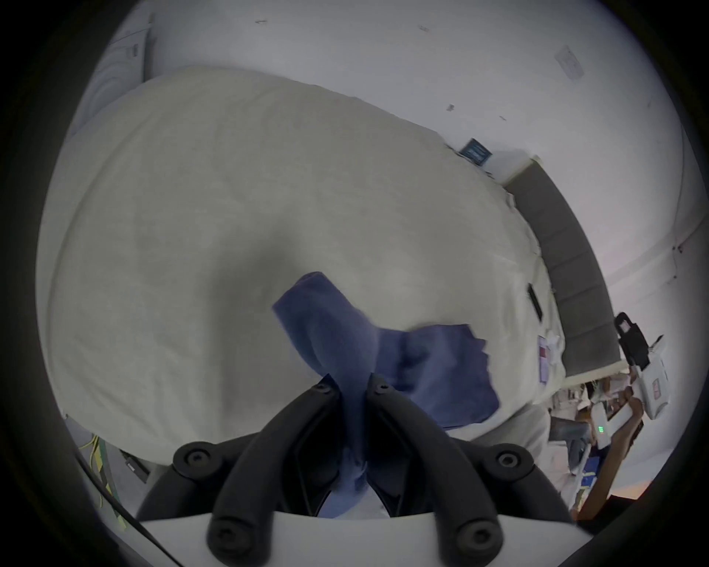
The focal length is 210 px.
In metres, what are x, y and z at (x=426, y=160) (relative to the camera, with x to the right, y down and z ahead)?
(0.237, -0.410, 0.592)

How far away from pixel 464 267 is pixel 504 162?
1084 mm

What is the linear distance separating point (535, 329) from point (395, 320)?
616 millimetres

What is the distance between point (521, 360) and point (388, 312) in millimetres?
467

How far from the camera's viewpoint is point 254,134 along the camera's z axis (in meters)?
0.33

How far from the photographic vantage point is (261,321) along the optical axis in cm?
22.7

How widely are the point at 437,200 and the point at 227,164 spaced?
485 millimetres

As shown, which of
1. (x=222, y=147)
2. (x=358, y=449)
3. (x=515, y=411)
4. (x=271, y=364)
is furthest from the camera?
(x=515, y=411)

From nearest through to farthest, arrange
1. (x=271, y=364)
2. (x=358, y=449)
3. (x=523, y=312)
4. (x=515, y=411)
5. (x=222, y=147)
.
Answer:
(x=358, y=449) < (x=271, y=364) < (x=222, y=147) < (x=515, y=411) < (x=523, y=312)

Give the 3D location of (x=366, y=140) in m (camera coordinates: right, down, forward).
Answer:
(0.032, -0.391, 0.483)

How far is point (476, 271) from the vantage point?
459 millimetres

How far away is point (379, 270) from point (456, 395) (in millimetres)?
256

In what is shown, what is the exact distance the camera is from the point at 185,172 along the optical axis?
0.774ft

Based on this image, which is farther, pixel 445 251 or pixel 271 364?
pixel 445 251

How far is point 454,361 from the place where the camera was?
0.32 meters

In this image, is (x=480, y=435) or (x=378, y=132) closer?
(x=480, y=435)

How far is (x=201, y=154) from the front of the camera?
25.8 cm

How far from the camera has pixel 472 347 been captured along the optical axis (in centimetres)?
35.3

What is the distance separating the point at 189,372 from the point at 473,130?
54.07 inches

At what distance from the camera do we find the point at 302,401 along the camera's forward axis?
79 millimetres

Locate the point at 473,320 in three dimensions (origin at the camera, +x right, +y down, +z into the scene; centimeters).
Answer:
(25.0, 7.8, 39.4)

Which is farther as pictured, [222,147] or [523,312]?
[523,312]

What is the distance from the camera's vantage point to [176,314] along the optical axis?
0.18m
